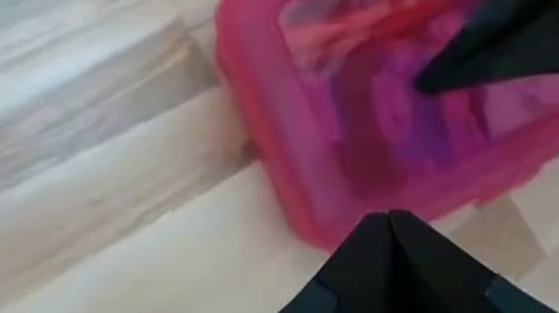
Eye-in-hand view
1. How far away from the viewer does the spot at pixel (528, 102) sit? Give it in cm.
~28.9 cm
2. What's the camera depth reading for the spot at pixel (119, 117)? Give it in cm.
~25.9 cm
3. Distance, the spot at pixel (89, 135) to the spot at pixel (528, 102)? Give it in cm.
~23.1 cm
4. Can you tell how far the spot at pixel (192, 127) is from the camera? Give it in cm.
~26.6 cm
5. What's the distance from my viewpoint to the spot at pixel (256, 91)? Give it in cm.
~24.3 cm
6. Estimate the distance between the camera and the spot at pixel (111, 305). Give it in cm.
~24.2 cm
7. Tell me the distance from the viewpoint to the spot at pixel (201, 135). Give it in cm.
~26.7 cm
